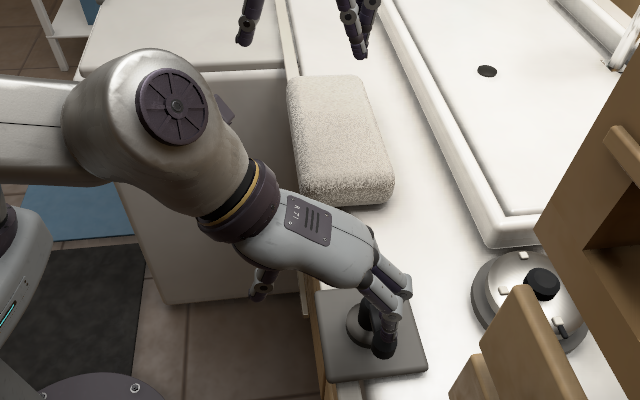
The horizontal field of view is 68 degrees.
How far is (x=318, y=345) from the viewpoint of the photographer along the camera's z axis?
1201 millimetres

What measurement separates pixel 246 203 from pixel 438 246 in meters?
0.374

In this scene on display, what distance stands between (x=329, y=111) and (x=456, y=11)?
522 millimetres

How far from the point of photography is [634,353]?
0.783 feet

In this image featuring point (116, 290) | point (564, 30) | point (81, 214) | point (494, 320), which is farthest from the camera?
point (81, 214)

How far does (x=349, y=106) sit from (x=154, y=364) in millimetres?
1068

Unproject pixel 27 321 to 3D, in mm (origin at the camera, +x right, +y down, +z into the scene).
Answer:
(-905, 376, 1468)

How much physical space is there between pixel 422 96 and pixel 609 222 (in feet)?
1.898

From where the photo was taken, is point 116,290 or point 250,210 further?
point 116,290

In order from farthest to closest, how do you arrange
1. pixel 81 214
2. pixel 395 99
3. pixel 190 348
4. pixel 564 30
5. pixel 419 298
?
pixel 81 214
pixel 190 348
pixel 564 30
pixel 395 99
pixel 419 298

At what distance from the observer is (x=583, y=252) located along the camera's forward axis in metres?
0.272

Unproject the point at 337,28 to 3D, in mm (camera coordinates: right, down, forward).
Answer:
(37, -364, 1007)

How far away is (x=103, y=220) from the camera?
174.7 cm

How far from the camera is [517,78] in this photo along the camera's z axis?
34.31 inches

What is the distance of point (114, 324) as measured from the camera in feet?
4.822

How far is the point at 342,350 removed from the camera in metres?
0.506

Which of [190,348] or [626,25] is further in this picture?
[190,348]

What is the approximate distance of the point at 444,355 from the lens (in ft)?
1.712

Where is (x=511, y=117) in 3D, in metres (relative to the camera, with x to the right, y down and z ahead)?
(0.319, -0.138, 0.791)

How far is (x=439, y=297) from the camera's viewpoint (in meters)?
0.571

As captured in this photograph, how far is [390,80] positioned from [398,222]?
1.128ft

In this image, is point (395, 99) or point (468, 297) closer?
point (468, 297)

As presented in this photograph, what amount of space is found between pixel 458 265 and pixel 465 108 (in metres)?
0.319
